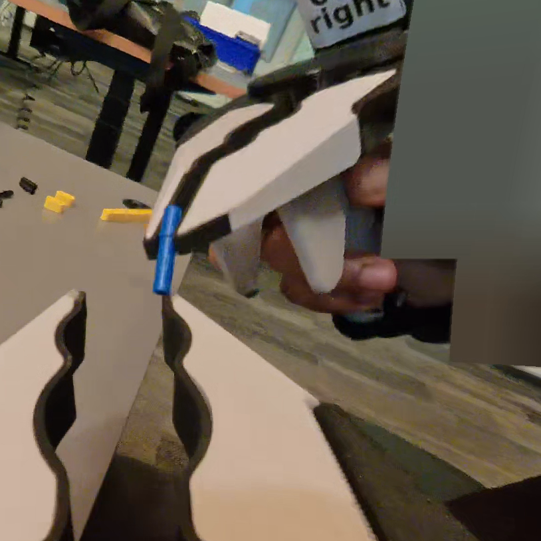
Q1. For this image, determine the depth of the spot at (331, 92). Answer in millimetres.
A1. roughly 202 mm

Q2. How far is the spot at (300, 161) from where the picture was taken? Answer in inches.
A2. roughly 6.3 in

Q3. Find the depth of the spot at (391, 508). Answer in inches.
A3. roughly 3.1 in

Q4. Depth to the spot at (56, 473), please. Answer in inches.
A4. roughly 2.8 in

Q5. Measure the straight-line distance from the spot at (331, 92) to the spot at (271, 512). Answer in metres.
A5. roughly 0.158 m

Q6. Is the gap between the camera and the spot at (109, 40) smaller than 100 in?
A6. yes

